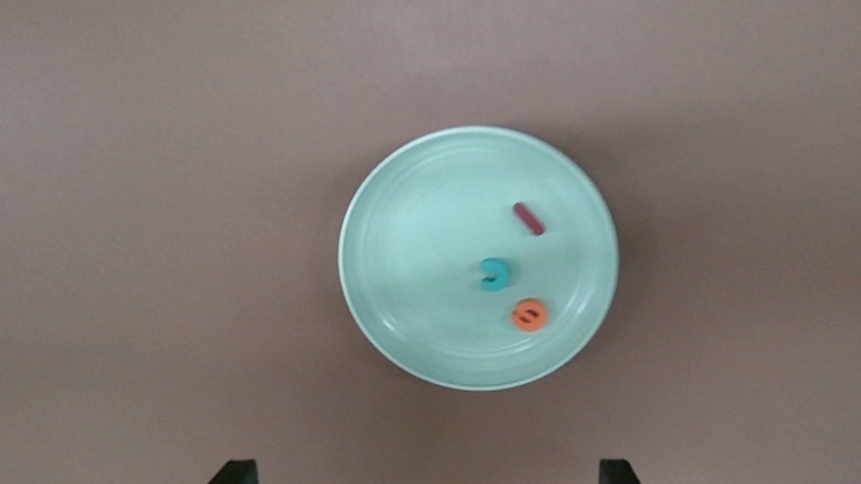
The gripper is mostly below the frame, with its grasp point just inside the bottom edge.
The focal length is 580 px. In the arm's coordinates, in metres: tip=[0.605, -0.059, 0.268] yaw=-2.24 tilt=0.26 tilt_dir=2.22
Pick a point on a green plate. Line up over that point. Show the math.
Green plate: at (420, 233)
Going straight down, the gripper lands at: (476, 215)
Error right in the image ≈ -0.042 m
Error up in the image ≈ -0.013 m
Image right, in the arm's axes = (cos(yaw), sin(yaw)) = (cos(-2.24), sin(-2.24)) = (-0.620, -0.784)
Image up, in the arm's axes = (-sin(yaw), cos(yaw)) = (0.784, -0.620)
Move = error right * image right + error up * image up = -0.042 * (-0.620, -0.784) + (-0.013) * (0.784, -0.620) = (0.016, 0.041) m
New position = tip + move = (0.605, -0.059) + (0.016, 0.041) = (0.621, -0.018) m
Length of the move = sqrt(0.016^2 + 0.041^2) = 0.044 m
Lined up before moving (within 0.02 m)? 0.044 >= 0.02, so no
